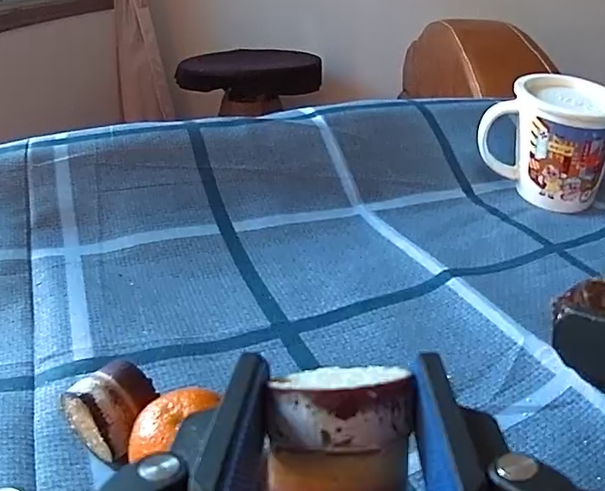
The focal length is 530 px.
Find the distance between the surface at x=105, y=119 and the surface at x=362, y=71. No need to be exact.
1223 mm
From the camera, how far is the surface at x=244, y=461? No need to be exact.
89 mm
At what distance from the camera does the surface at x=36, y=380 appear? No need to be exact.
228 mm
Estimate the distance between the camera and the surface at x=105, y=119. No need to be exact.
2186 mm
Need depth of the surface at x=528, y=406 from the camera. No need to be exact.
215 mm
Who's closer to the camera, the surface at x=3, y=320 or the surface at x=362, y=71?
the surface at x=3, y=320
